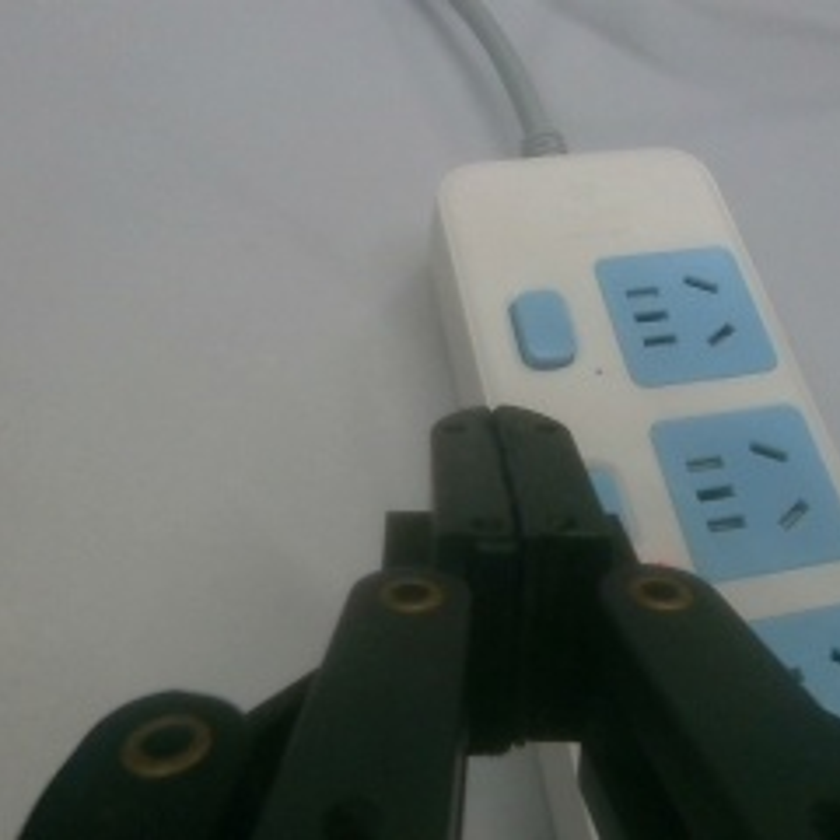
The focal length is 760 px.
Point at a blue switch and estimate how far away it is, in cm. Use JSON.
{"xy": [537, 309], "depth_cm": 16.6}
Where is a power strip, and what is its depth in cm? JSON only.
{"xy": [610, 323], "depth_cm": 16.7}
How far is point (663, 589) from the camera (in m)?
0.07
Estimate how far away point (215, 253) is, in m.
0.20
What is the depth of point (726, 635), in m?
0.07
